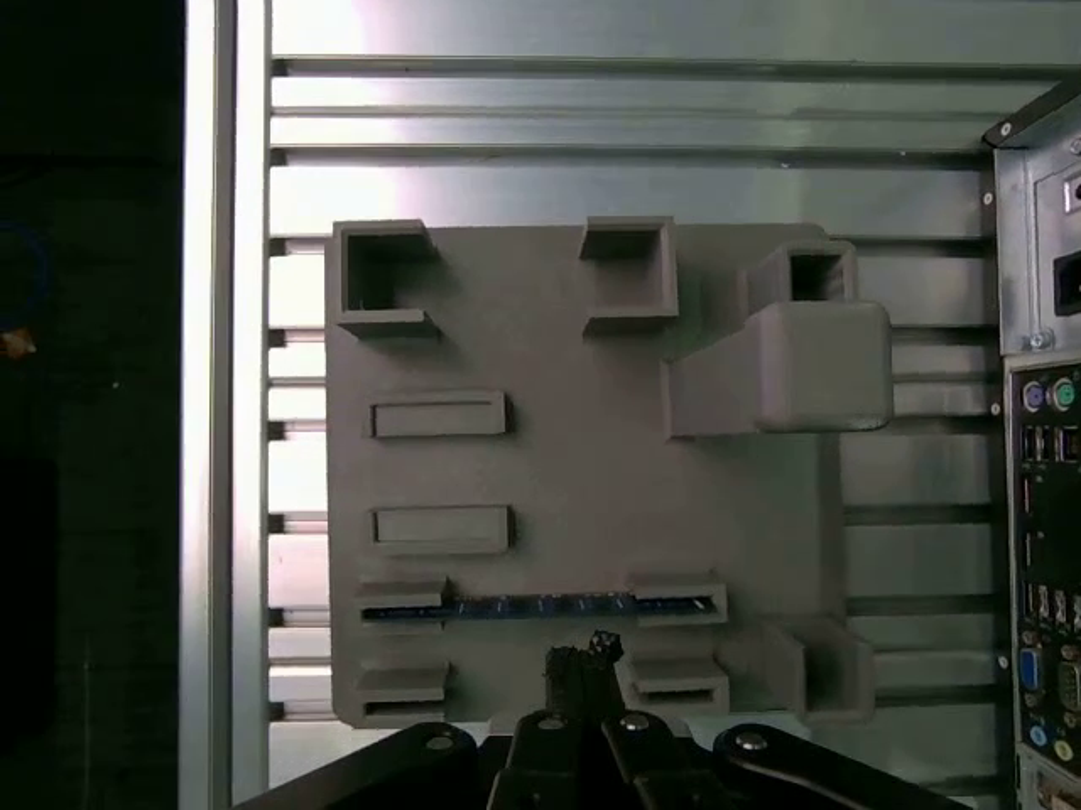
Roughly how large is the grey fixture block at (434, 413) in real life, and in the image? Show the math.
Real size ≈ 5.5 cm
Endpoints: (368, 416), (505, 411)
Size in the image = √((505 − 368)² + (416 − 411)²) = 137 px
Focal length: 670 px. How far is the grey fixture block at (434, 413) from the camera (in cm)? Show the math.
Distance from the camera = focal length × real size / size in the image = 670 × 5.5 / 137 = 26.9 cm
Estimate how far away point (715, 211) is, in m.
0.29
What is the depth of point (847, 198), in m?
0.30
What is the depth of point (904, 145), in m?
0.30
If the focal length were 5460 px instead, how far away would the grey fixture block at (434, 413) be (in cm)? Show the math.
Distance from the camera = focal length × real size / size in the image = 5460 × 5.5 / 137 = 219.2 cm
